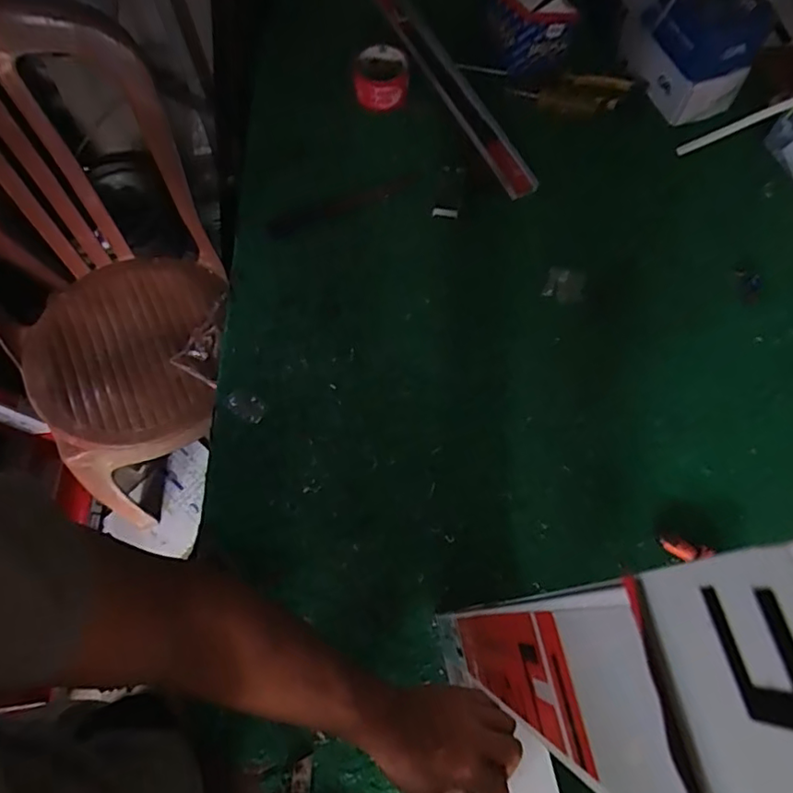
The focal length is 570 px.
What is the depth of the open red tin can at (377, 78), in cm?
85.7
